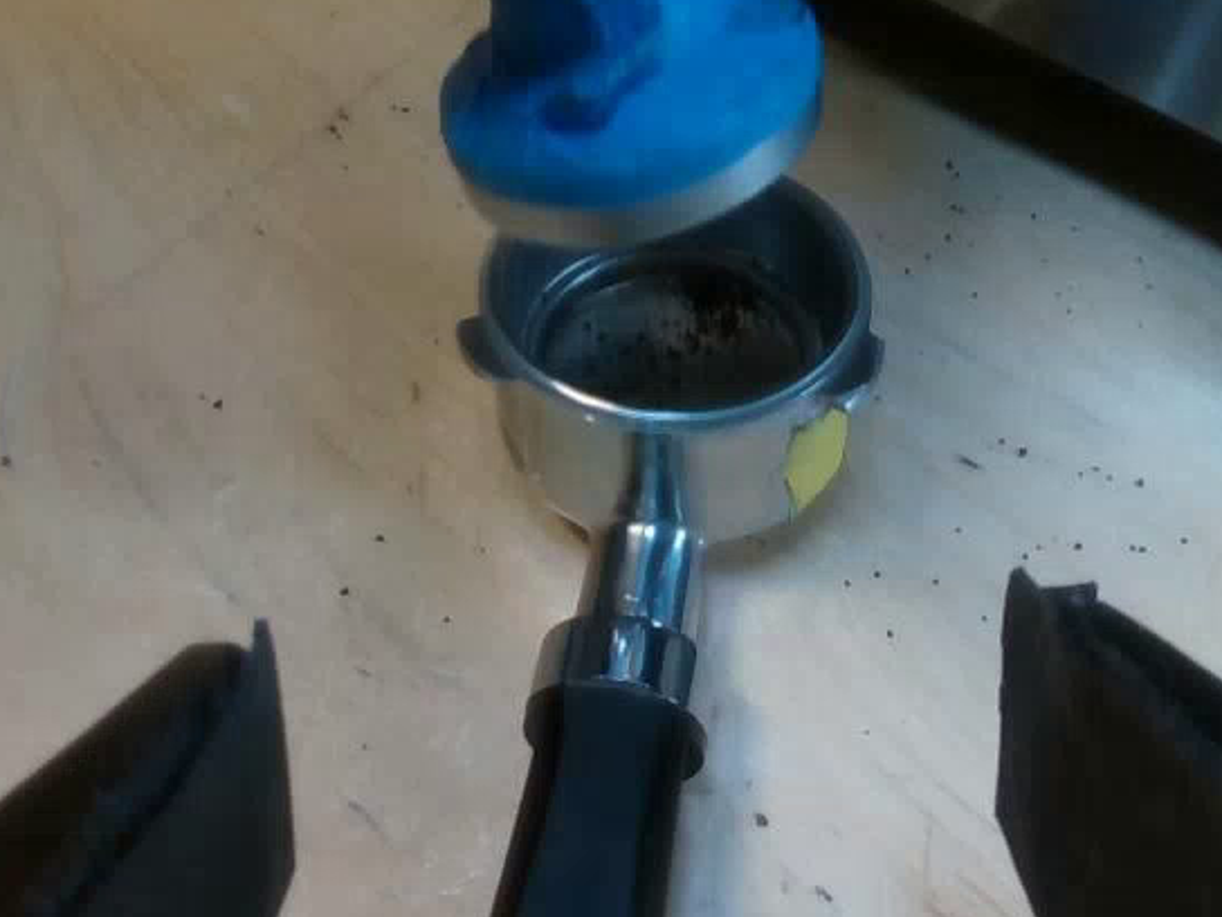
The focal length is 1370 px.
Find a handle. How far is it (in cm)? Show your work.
Position in the image: (587, 866)
Edge pixels: (519, 813), (671, 842)
Size in pixels = sqrt((671 - 519)**2 + (842 - 813)**2) = 155 px
Real size ~ 2.0 cm
Distance = focal length * real size / size in pixels = 1370 * 2.0 / 155 = 17.7 cm
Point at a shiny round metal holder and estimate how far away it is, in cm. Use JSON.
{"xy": [681, 374], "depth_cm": 22.5}
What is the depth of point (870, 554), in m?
0.226
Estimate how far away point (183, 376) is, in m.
0.248
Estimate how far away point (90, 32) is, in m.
0.301
